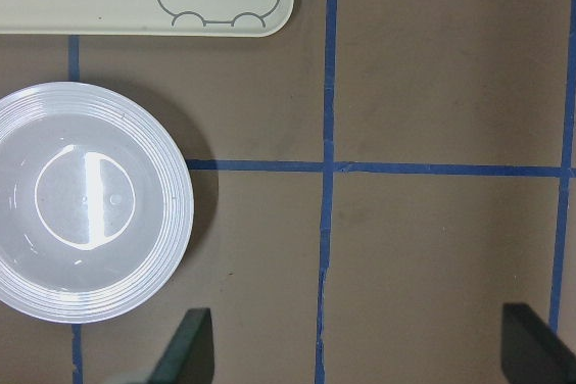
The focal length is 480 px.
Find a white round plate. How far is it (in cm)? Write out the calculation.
Location: (93, 200)
Endpoints: (91, 86), (91, 321)
Apparent size = 321 - 86 = 235 px
Physical size ≈ 22.2 cm
Distance = focal length * physical size / apparent size = 480 * 22.2 / 235 = 45.3 cm
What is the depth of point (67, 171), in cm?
45.5
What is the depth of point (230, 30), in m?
0.451
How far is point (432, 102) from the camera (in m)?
0.466
